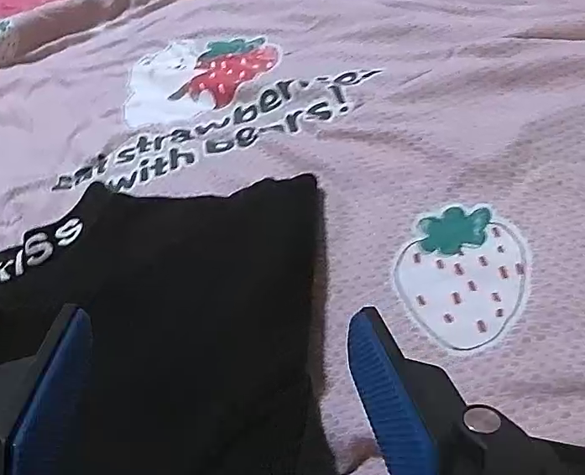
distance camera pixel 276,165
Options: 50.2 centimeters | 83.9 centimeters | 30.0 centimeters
30.0 centimeters
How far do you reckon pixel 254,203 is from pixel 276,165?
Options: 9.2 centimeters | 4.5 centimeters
4.5 centimeters
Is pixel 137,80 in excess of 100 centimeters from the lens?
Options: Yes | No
No
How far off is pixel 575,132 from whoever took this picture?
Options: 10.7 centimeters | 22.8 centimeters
22.8 centimeters
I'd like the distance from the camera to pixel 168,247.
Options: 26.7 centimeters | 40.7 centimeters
26.7 centimeters
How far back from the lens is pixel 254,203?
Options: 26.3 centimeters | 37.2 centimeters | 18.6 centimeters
26.3 centimeters
